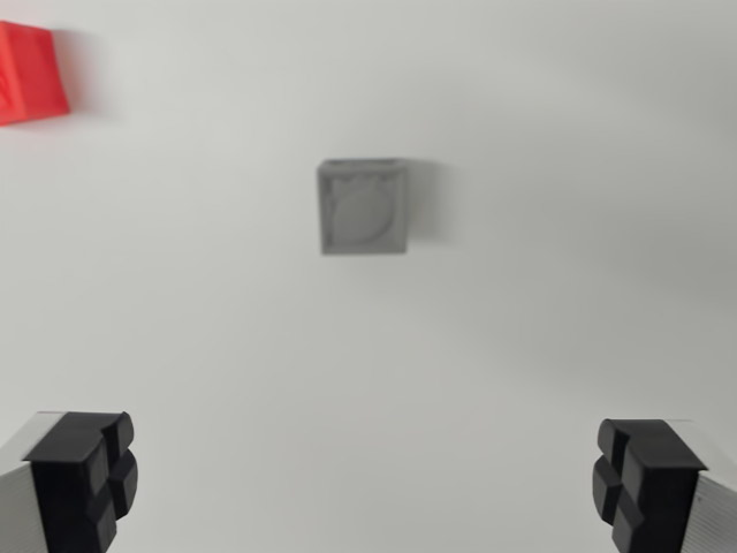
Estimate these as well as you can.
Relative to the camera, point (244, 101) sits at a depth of 38.6 centimetres.
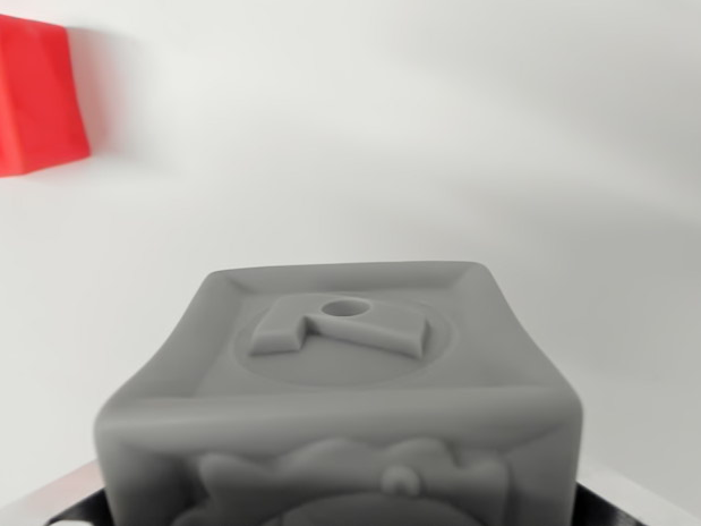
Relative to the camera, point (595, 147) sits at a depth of 24.8 centimetres.
